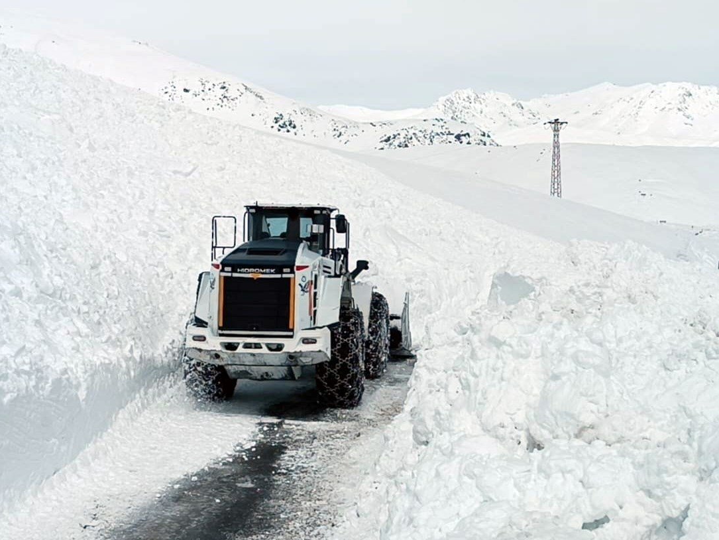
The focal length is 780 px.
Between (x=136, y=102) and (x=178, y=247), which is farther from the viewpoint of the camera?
(x=136, y=102)

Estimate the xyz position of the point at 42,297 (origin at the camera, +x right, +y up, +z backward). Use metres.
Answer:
(-4.07, -0.35, -9.78)

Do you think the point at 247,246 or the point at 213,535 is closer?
the point at 213,535

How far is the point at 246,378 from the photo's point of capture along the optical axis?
10600 millimetres

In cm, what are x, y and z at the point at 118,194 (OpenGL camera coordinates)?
(-503, 157, -1602)

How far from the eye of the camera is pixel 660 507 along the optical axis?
15.8 feet

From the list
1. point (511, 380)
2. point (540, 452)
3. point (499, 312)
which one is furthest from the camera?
point (499, 312)

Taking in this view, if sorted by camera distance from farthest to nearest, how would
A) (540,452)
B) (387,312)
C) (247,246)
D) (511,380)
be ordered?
(387,312), (247,246), (511,380), (540,452)

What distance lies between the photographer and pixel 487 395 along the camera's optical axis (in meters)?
6.73

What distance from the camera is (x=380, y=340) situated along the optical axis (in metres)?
12.7

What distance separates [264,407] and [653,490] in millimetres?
6710

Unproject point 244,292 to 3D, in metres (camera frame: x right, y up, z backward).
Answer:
(-1.50, -0.29, -10.05)

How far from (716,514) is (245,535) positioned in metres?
3.74

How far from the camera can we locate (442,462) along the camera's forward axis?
6.04m

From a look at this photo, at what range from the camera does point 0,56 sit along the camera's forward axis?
21005mm

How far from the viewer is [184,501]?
7.22 metres

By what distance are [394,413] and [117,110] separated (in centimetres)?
1482

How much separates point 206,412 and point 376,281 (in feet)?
25.8

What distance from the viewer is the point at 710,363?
20.1 feet

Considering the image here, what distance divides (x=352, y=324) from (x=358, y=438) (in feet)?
5.95

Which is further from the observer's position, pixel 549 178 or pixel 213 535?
pixel 549 178

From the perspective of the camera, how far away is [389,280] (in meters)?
17.8

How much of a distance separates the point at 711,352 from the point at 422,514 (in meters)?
2.87
